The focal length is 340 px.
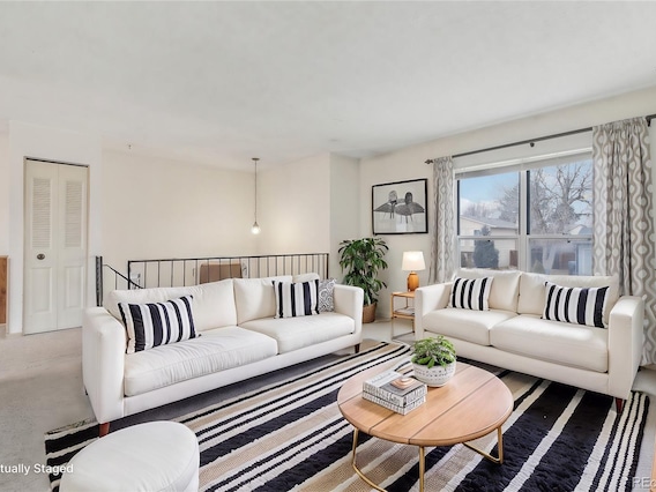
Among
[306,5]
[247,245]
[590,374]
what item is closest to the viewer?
[306,5]

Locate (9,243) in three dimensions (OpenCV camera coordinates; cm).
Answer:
(-377, -3, 418)

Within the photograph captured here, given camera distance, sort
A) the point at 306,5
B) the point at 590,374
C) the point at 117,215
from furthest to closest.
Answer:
1. the point at 117,215
2. the point at 590,374
3. the point at 306,5

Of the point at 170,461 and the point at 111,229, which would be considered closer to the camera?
the point at 170,461

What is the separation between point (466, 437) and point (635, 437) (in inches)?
54.4

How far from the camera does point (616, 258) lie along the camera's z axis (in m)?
3.16

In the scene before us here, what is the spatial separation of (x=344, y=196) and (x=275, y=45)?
10.5ft

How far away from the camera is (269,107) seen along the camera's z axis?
11.8 feet

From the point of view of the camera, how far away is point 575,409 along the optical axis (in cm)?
236

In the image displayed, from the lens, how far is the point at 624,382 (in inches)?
89.2

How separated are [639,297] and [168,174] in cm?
647

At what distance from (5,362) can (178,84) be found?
3.12m

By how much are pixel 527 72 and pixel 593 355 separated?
7.40 feet

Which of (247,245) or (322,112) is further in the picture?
(247,245)

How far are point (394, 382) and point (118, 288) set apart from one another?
16.8ft

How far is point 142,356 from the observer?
231 cm

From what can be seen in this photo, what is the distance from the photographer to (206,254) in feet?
21.0

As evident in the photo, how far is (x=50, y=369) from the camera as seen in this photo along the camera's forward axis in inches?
126

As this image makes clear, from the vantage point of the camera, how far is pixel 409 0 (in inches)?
77.4

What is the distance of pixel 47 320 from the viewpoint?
4.48m

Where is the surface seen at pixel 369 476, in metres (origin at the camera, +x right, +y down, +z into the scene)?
(0.21, 1.16, 1.73)

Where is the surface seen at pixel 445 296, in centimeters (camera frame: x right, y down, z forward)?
(130, 55, 376)

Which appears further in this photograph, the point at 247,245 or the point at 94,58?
the point at 247,245
